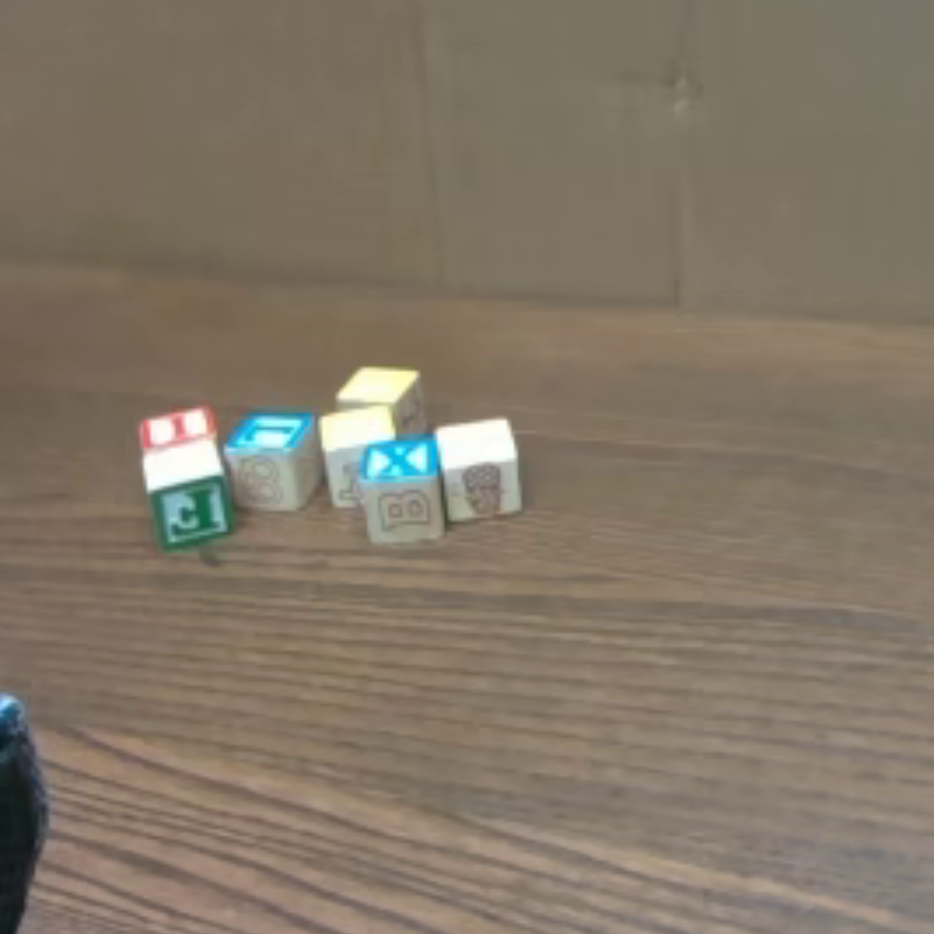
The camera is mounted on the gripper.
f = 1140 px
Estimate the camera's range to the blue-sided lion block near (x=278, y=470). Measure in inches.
Roughly 18.7 in.
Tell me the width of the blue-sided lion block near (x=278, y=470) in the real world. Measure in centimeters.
I'd estimate 4.0 cm.
